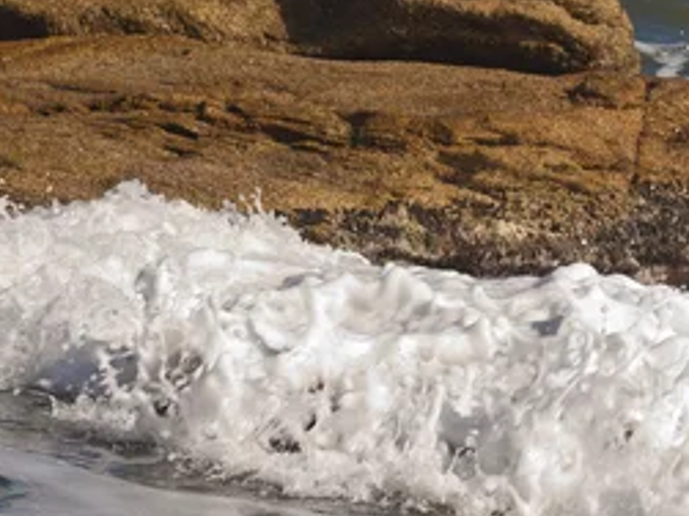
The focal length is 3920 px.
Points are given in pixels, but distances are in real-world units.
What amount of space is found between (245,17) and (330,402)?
799 centimetres

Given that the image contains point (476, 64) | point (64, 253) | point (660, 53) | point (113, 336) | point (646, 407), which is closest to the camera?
point (646, 407)

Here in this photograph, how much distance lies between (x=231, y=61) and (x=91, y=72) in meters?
0.60

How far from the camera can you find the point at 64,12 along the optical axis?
1793cm

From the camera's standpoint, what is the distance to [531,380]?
10.1 m

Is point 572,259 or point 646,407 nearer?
point 646,407

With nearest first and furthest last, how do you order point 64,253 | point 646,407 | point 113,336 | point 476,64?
point 646,407 → point 113,336 → point 64,253 → point 476,64

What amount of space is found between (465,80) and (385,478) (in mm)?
7181

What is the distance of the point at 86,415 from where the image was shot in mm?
10494

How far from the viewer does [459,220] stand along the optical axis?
15047 millimetres

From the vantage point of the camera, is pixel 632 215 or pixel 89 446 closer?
pixel 89 446

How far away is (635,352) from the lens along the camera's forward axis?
999 cm

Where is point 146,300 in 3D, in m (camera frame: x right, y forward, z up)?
(-0.57, 11.31, -0.12)

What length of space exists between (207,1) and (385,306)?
7.08 metres

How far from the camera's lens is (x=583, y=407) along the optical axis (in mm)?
9552

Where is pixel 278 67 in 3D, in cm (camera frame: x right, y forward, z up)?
(-28, 1670, 81)

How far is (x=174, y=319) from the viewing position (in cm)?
1101

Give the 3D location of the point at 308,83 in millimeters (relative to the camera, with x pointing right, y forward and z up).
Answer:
(-148, 16277, 724)

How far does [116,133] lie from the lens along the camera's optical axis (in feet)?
51.6

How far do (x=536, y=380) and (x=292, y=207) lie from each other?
4936mm

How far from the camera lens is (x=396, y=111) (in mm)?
15702

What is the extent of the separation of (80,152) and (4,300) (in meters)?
3.22
